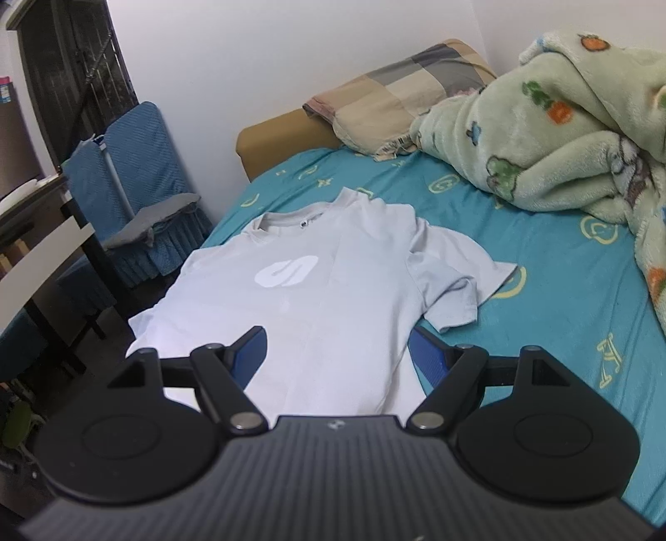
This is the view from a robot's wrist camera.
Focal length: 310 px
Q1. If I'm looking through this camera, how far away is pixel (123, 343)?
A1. 119.8cm

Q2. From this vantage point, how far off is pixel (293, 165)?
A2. 100.7cm

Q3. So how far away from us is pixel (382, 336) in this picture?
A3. 30.2cm

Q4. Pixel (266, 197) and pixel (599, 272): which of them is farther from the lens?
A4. pixel (266, 197)

